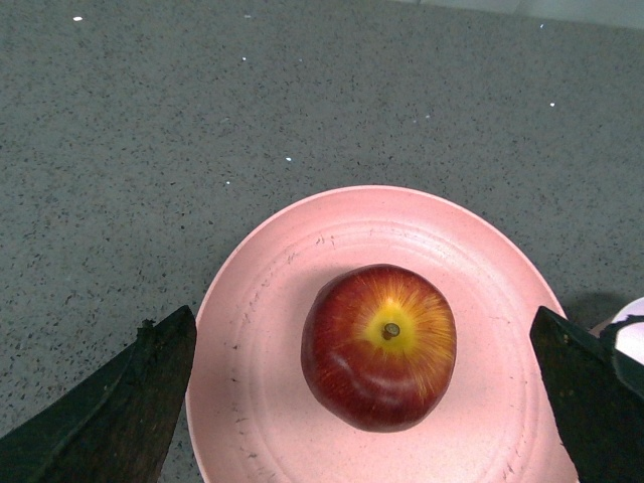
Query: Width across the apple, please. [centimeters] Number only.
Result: 7.0
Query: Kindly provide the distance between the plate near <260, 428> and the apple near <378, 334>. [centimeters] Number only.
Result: 9.3
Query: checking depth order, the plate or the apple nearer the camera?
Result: apple
